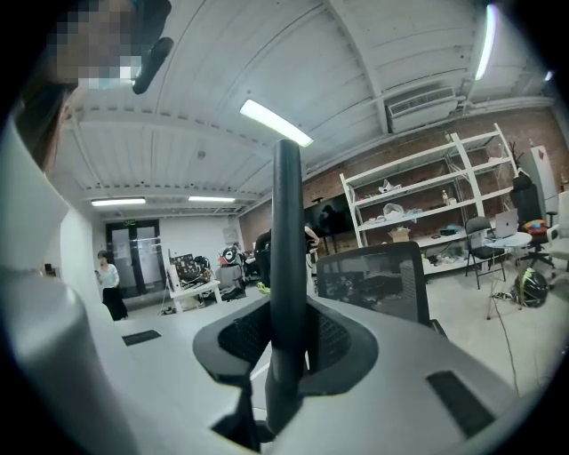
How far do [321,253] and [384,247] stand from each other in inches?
109.72

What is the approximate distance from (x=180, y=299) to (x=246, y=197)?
3595mm

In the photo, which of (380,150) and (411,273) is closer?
(411,273)

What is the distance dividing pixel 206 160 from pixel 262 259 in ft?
7.78

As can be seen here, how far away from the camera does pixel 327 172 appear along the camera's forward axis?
3094mm

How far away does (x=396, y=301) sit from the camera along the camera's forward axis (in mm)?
435

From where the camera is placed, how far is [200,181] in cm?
291.2

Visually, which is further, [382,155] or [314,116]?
[382,155]

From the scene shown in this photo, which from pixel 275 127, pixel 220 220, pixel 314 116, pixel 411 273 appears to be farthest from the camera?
pixel 220 220

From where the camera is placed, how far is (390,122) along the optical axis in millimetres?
1707

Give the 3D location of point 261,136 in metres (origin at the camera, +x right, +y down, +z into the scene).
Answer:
(-0.463, -1.670, 2.074)

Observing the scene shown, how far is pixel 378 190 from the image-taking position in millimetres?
2387

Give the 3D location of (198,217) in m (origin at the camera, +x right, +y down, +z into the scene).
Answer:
(-3.355, -0.506, 4.508)

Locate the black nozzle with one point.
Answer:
(286, 232)

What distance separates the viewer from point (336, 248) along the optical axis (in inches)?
114.32

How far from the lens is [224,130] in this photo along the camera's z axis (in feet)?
5.57

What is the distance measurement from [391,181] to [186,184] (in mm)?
4616

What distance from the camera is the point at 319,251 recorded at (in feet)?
10.77
